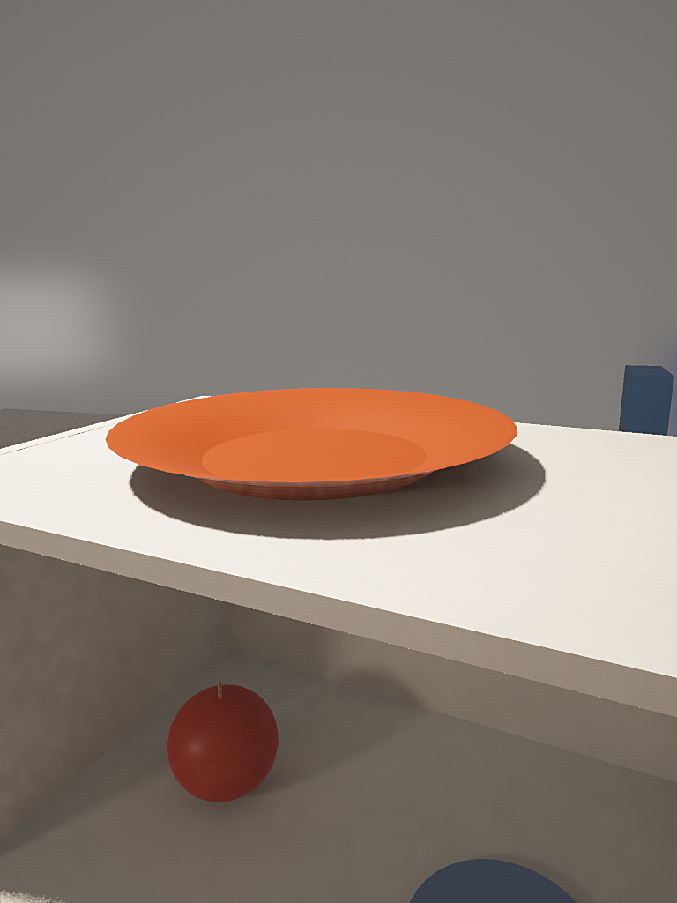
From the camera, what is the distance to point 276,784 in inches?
15.87

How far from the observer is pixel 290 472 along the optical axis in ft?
0.95

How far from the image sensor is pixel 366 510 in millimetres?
253

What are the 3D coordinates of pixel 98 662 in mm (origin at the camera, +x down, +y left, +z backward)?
(135, 153, -417)

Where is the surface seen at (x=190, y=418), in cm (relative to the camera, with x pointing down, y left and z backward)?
(-1.8, 8.0, -35.3)

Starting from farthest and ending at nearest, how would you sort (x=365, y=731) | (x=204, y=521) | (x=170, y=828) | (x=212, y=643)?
(x=212, y=643) > (x=365, y=731) > (x=170, y=828) > (x=204, y=521)

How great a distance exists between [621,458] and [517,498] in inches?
3.38

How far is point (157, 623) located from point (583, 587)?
34.9 cm

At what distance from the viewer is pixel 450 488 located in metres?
0.28

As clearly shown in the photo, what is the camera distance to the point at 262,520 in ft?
0.80

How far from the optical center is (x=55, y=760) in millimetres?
394

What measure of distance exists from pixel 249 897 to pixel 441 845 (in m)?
0.11

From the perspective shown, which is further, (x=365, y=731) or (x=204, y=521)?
(x=365, y=731)

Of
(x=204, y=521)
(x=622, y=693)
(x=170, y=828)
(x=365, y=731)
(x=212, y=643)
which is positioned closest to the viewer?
(x=622, y=693)

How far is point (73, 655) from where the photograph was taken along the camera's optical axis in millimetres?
398

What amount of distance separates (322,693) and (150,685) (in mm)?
125

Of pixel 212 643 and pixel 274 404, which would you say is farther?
pixel 212 643

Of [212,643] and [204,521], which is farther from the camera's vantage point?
[212,643]

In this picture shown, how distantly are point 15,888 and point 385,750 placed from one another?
221 millimetres

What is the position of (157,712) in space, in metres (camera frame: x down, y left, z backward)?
(0.189, 0.131, -0.471)

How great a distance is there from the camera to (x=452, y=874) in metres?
0.34

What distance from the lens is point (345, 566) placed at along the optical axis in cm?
20.4

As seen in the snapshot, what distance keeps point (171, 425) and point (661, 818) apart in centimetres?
35.4
